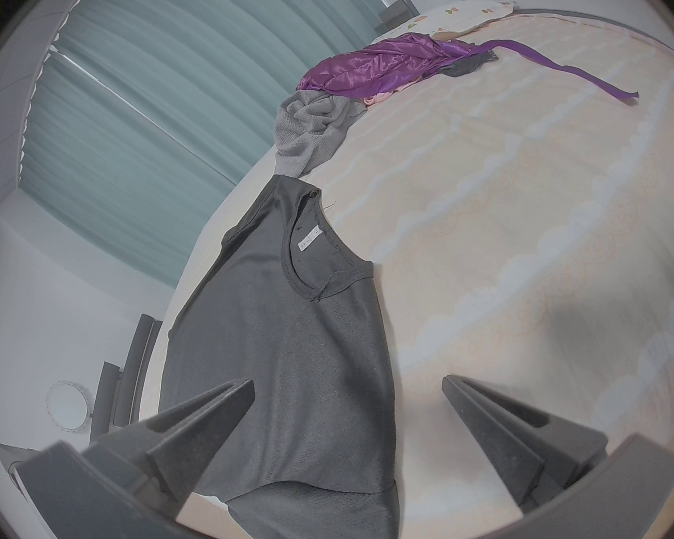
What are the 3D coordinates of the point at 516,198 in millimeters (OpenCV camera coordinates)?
(114, -47, 103)

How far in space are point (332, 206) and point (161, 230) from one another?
7.507 feet

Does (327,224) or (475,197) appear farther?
(327,224)

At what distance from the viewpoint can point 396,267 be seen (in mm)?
140

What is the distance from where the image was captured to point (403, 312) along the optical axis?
0.396 ft

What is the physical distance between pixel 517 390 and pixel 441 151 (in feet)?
0.637

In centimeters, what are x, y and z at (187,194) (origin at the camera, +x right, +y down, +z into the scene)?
(-128.2, -64.9, 151.0)

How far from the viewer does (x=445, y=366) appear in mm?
90

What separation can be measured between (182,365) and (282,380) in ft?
1.110

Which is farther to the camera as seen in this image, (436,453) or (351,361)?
(351,361)

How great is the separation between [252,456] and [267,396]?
0.056 metres

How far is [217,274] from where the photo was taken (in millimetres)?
410

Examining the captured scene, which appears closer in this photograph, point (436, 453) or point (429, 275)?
point (436, 453)

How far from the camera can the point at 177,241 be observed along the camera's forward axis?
5.983 ft

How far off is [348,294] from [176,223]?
2.211m

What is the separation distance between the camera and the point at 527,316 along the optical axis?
0.075 metres

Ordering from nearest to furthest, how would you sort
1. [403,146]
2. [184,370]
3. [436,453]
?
[436,453] < [403,146] < [184,370]

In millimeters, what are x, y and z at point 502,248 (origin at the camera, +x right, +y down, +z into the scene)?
(93, -13, 98)

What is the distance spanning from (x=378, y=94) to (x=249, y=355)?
0.502m

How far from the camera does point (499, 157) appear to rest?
123mm

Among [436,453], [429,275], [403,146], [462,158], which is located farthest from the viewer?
[403,146]

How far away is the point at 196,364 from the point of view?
290mm

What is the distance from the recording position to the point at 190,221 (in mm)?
1693
